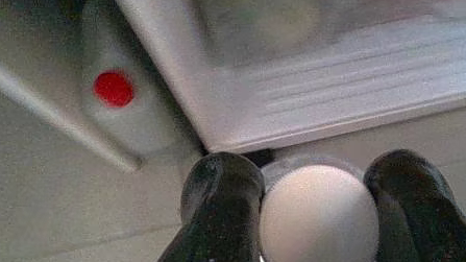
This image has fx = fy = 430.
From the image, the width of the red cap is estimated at 4 centimetres.
